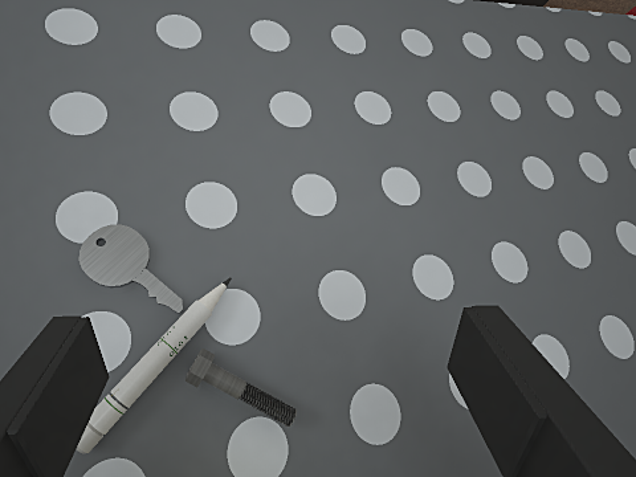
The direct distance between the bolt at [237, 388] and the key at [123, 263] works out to seven centimetres.
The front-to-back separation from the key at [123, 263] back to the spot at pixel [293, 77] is eight centimetres.
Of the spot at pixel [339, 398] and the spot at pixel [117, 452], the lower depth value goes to the spot at pixel [117, 452].
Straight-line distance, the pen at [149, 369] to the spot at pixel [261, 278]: six centimetres.
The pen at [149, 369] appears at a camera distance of fourteen centimetres.
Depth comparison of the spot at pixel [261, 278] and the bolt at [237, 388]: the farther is the spot at pixel [261, 278].
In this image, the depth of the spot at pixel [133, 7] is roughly twenty-one centimetres.
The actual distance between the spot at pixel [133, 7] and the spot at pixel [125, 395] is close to twenty-one centimetres.
